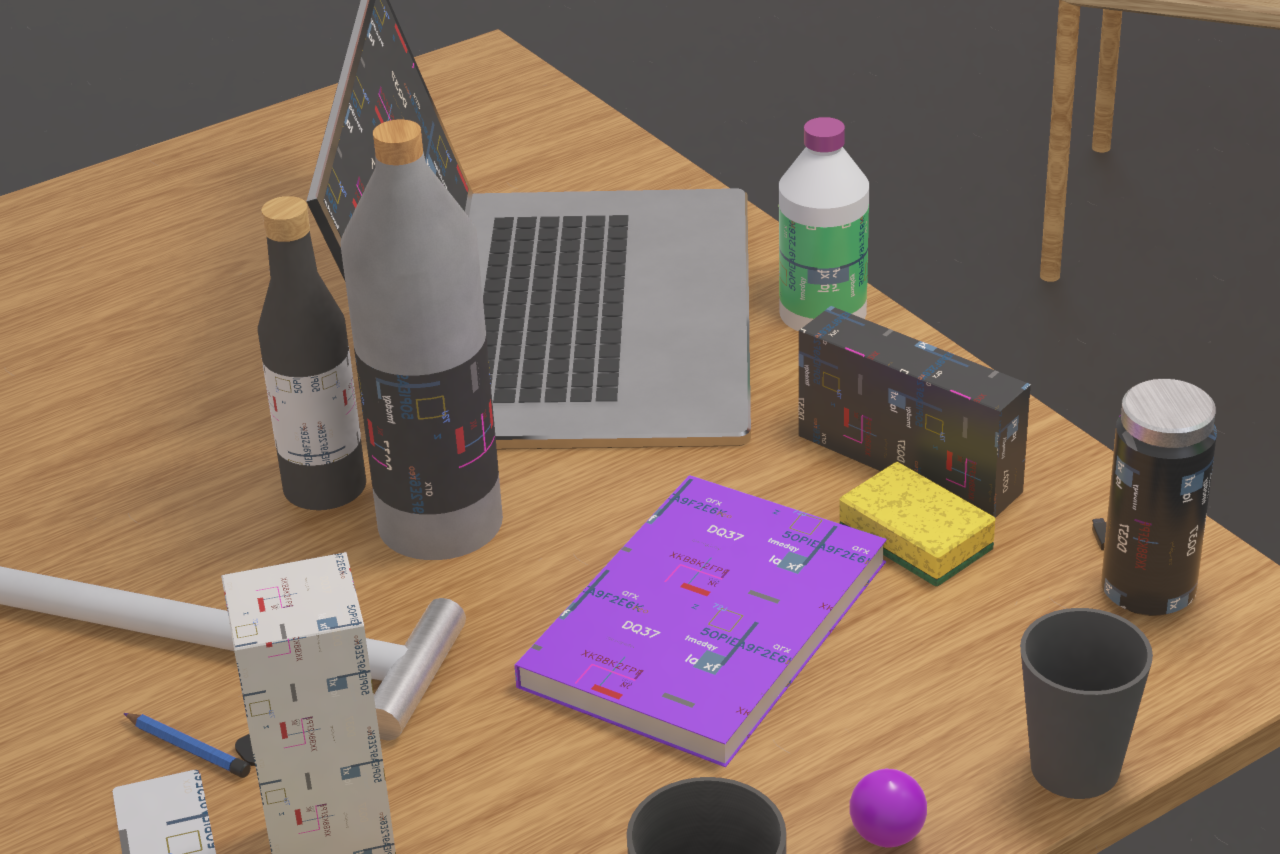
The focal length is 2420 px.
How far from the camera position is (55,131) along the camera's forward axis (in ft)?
12.747

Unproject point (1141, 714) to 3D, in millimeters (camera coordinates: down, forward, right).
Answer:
(180, 1511, 314)

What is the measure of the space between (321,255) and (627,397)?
344 millimetres

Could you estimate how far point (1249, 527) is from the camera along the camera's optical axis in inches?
116.42

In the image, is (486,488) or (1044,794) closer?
(1044,794)

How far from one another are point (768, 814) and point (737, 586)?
26.4 centimetres

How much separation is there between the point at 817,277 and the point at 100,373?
55.6 centimetres

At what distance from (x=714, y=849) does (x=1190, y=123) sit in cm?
260.1

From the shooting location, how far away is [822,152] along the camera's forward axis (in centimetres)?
179.3

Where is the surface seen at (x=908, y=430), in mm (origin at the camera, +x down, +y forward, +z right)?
(2, 1683, 187)

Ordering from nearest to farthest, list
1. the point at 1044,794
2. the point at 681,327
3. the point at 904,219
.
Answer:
1. the point at 1044,794
2. the point at 681,327
3. the point at 904,219

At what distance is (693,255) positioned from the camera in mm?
1943

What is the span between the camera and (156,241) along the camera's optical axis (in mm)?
2015

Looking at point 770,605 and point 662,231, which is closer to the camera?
point 770,605

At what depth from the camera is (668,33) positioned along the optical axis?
4.079 m

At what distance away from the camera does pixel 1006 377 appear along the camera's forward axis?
1.648m

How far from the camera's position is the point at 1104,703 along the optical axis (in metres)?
1.394
